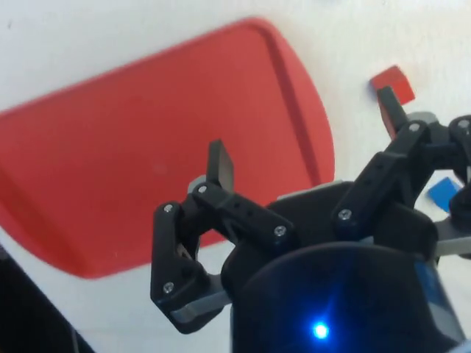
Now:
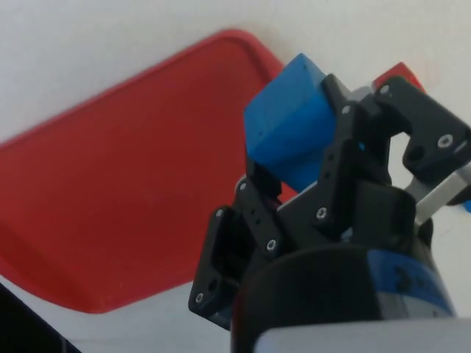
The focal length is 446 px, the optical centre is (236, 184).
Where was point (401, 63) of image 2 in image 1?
[395, 65]
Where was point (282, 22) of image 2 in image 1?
[298, 16]
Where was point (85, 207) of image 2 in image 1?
[95, 171]
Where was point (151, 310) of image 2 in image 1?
[140, 279]
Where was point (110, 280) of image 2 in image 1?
[106, 246]
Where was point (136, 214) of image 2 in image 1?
[141, 182]
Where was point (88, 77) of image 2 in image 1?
[118, 48]
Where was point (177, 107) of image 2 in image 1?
[195, 84]
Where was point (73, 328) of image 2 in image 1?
[63, 292]
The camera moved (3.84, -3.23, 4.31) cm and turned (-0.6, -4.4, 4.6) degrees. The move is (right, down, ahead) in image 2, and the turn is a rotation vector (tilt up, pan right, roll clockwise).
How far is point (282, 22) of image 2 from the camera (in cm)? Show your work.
In image 1: (298, 16)
Lens distortion: small
With the camera's turn undone = (298, 16) rotated by (0.6, 4.4, -4.6) degrees = (319, 3)
Disparity in x = 319 - 282 = 37 px
Pixels from centre = 319 - 236 = 83 px
Depth = (focal length * move right - pixels from centre * move ahead) / disparity = (446 * 3.84 - 83 * 4.31) / 37 = (1712.64 - 357.73) / 37 = 1354.91 / 37 = 36.6 cm
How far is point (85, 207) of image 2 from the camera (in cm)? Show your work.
In image 1: (95, 171)
Lens distortion: small
With the camera's turn undone = (95, 171) rotated by (0.6, 4.4, -4.6) degrees = (131, 176)
Disparity in x = 131 - 85 = 46 px
Pixels from centre = 131 - 236 = -105 px
Depth = (focal length * move right - pixels from centre * move ahead) / disparity = (446 * 3.84 - (-105) * 4.31) / 46 = (1712.64 - (-452.55)) / 46 = 2165.19 / 46 = 47.1 cm
